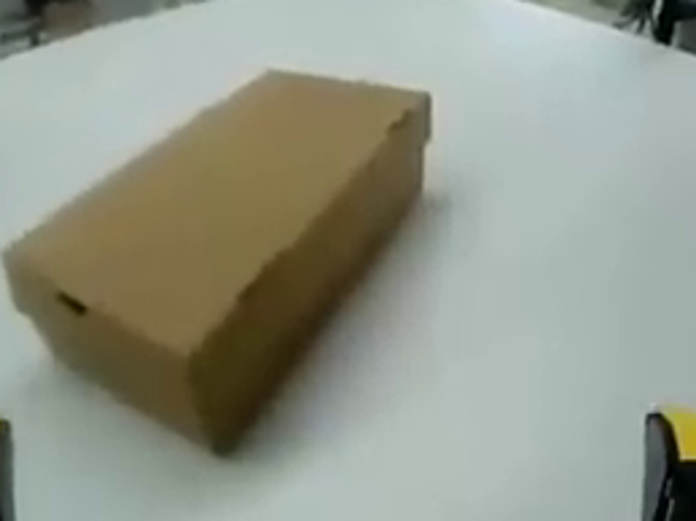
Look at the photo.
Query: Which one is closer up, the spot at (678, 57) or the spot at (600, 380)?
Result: spot at (600, 380)
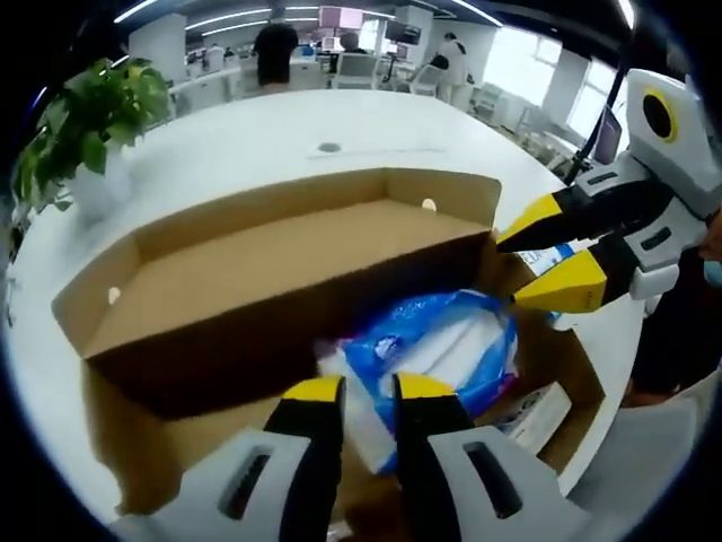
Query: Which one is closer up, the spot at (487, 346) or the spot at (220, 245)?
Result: spot at (487, 346)
